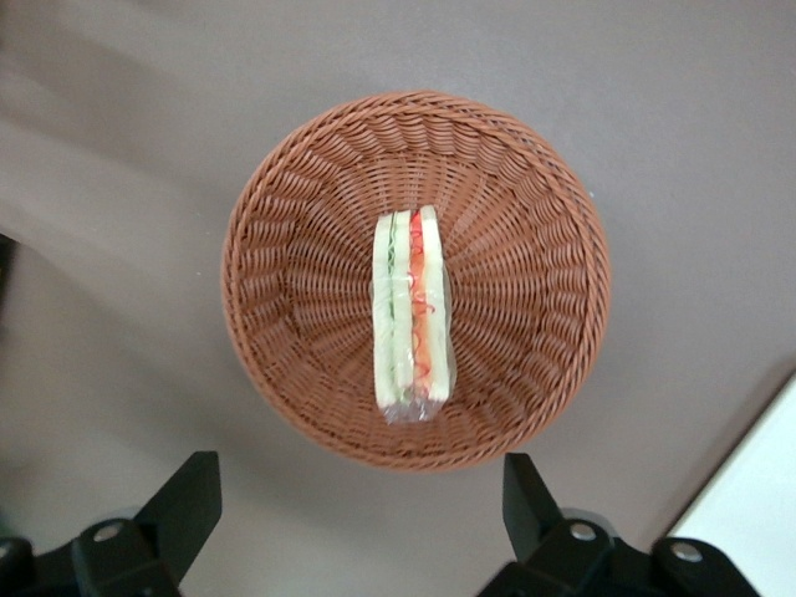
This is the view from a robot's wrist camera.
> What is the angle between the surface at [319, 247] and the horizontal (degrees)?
4°
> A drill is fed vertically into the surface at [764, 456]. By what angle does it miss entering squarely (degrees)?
1°
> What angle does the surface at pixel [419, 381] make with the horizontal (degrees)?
31°
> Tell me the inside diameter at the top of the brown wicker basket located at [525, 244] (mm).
274 millimetres
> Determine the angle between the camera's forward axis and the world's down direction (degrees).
16°
